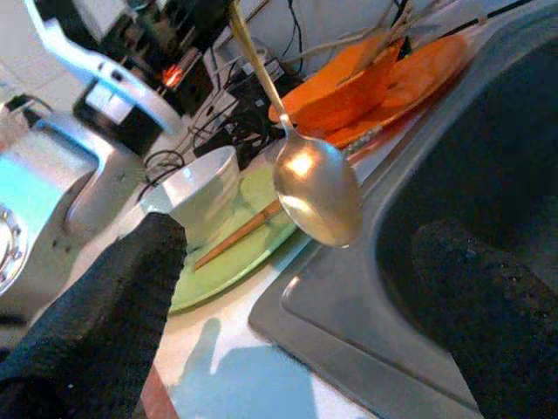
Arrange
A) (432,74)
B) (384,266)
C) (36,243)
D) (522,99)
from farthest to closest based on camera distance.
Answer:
(432,74)
(522,99)
(384,266)
(36,243)

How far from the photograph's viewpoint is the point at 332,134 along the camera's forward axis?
1.415 ft

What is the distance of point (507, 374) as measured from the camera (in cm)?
6.5

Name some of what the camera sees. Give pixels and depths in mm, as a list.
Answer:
- chopstick [236,234]: 350 mm

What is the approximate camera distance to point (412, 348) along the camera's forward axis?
147 millimetres

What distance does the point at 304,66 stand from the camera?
28.09 inches

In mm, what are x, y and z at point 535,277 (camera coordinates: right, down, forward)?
(51, 14, 68)

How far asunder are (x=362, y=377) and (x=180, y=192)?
373 mm

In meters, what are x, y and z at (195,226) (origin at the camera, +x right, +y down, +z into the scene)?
(-0.083, 0.023, 0.358)

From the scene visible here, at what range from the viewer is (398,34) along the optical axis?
0.37m

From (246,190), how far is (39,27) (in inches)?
11.47

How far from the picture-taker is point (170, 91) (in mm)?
211

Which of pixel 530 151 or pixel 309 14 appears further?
pixel 309 14

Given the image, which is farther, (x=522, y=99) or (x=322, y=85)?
(x=322, y=85)

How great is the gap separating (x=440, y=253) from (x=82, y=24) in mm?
223

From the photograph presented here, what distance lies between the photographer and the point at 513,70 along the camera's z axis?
0.32m

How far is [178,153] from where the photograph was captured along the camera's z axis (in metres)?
0.75
